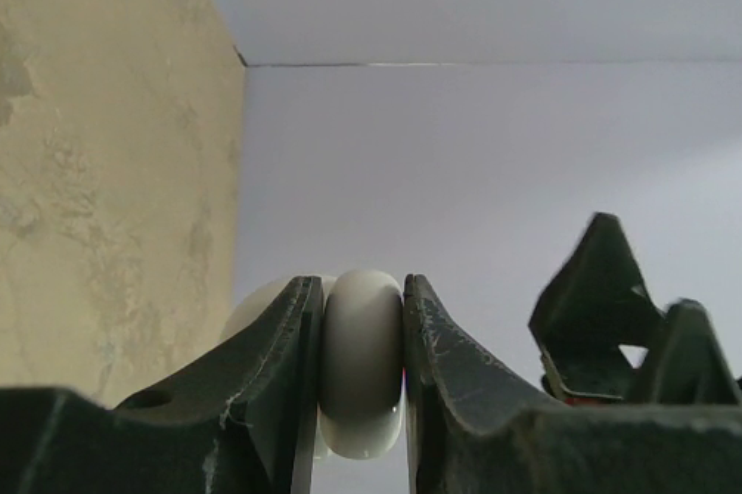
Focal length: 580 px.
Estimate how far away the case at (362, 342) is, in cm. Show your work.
True size ≈ 4.4 cm
Endpoints: (362, 270), (362, 459)
Size in the image = 459 − 270 = 189 px
Distance from the camera = focal length × true size / size in the image = 580 × 4.4 / 189 = 13.5 cm
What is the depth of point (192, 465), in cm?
4.8
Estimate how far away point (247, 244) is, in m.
0.833
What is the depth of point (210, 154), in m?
0.699
